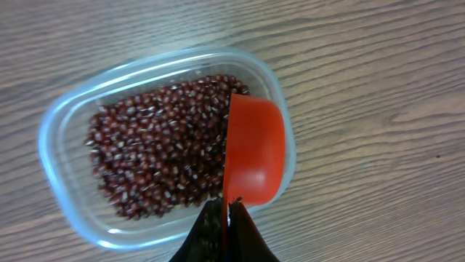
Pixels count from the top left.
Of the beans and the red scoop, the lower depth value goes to the red scoop.
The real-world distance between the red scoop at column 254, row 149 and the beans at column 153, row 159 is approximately 9.5 centimeters.
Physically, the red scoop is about 5.8 centimeters in length.
